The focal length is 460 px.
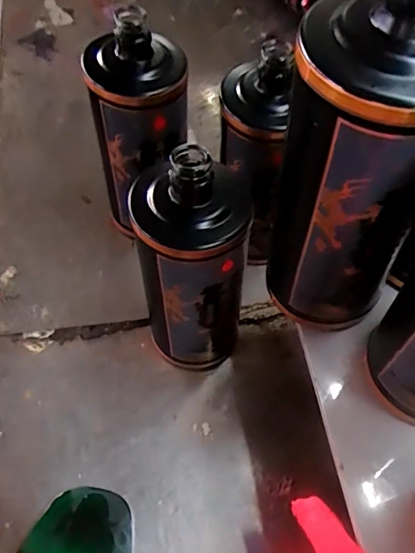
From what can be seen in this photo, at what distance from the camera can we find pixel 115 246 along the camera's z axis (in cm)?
49.5

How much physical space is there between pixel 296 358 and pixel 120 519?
205mm

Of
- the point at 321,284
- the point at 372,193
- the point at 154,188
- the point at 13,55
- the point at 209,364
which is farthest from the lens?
the point at 13,55

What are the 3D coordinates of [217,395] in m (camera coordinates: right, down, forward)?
(0.009, 0.107, 0.396)

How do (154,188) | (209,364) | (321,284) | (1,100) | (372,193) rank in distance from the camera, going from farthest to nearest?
(1,100) → (209,364) → (154,188) → (321,284) → (372,193)

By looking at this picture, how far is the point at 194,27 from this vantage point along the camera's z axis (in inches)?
28.89

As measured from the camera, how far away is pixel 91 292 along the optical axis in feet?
1.52

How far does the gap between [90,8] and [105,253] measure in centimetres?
42.6

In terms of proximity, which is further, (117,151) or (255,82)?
(117,151)

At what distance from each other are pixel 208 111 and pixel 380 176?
463mm

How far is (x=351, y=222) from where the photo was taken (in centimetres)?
22.0

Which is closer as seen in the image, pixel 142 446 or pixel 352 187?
pixel 352 187

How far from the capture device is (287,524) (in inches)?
13.07

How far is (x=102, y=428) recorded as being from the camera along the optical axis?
37.7cm

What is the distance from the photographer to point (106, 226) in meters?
0.51

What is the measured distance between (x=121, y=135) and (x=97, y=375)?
0.20 m

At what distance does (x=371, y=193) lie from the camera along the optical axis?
20.5 cm

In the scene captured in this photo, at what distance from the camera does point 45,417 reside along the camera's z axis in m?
0.38

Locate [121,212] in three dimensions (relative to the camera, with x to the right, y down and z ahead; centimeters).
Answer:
(-8.5, -6.1, 48.2)

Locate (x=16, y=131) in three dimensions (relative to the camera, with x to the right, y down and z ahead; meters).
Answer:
(-0.235, -0.175, 0.624)

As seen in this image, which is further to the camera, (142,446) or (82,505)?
(142,446)

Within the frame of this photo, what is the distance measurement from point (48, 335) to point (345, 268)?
29.4cm

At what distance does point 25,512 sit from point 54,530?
0.03 m
